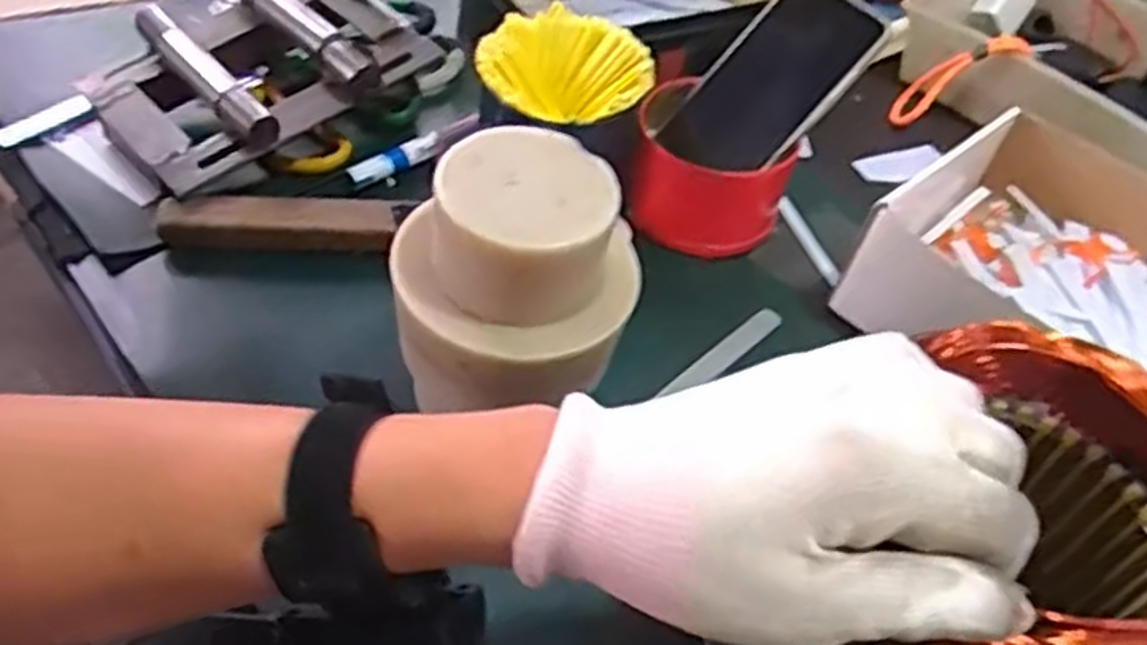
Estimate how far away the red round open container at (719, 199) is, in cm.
61.0
